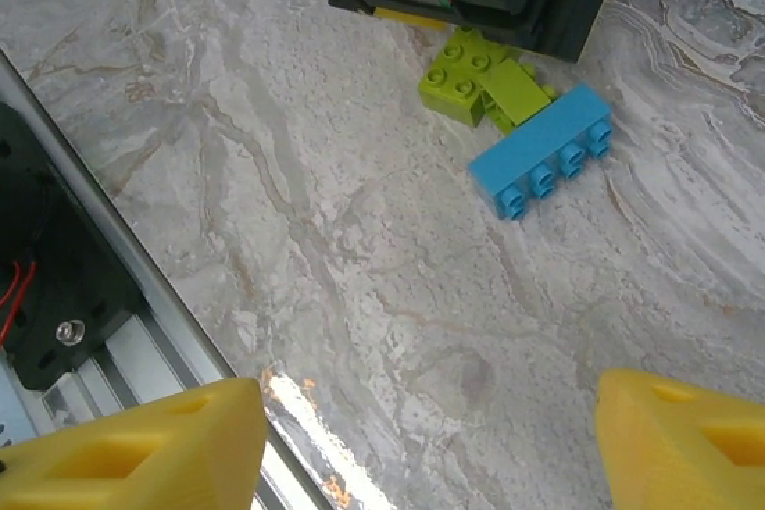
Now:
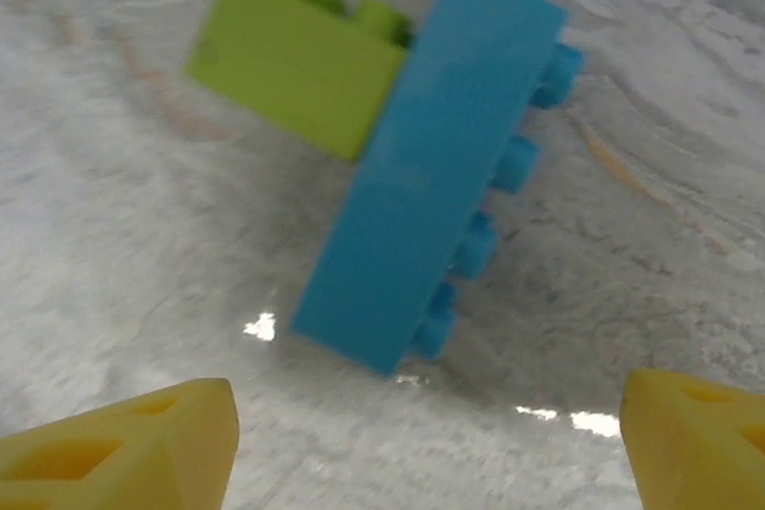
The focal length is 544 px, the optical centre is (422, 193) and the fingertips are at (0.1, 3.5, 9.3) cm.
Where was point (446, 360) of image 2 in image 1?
[504, 244]
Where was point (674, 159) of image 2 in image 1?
[641, 207]
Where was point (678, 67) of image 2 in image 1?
[658, 174]
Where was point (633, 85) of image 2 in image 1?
[636, 172]
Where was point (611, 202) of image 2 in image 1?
[607, 212]
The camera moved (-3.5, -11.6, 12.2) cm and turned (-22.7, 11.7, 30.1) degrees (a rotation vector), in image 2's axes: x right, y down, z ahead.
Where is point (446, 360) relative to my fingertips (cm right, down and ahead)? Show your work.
Same point in image 1: (504, 244)
Lens distortion: small
With the camera's turn undone = (504, 244) rotated by (22.7, -11.7, -30.1) degrees = (354, 12)
Parallax in y = 12 - 360 = -348 px
Pixels from centre = 12 - 193 = -181 px
Depth = (focal length * move down - pixels from centre * move ahead) / parallax = (544 * (-11.6) - (-181) * 12.2) / (-348) = (-6310.4 - (-2208.2)) / (-348) = -4102.2 / (-348) = 11.8 cm
Right of the camera = (x - centre x) * depth / focal length = (446 - 422) * 11.8 / 544 = 0.5 cm
Down from the camera = (y - centre y) * depth / focal length = (360 - 193) * 11.8 / 544 = 3.6 cm
From the fingertips = (right, down, depth) - fingertips = (0.5, 3.6, 11.8) - (0.1, 3.5, 9.3) = (0.4, 0.1, 2.5) cm
If I closed now, would that point be between the fingertips? no
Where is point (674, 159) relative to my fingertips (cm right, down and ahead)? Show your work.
Same point in image 1: (641, 207)
Lens distortion: small
With the camera's turn undone = (641, 207) rotated by (22.7, -11.7, -30.1) degrees = (459, -96)
Parallax in y = -96 - 159 = -255 px
Pixels from centre = -96 - 193 = -289 px
Depth = (focal length * move down - pixels from centre * move ahead) / parallax = (544 * (-11.6) - (-289) * 12.2) / (-255) = (-6310.4 - (-3525.8)) / (-255) = -2784.6 / (-255) = 10.9 cm
Right of the camera = (x - centre x) * depth / focal length = (674 - 422) * 10.9 / 544 = 5.0 cm
Down from the camera = (y - centre y) * depth / focal length = (159 - 193) * 10.9 / 544 = -0.7 cm
From the fingertips = (right, down, depth) - fingertips = (5.0, -0.7, 10.9) - (0.1, 3.5, 9.3) = (4.9, -4.2, 1.6) cm
If I closed now, would that point be between the fingertips? no
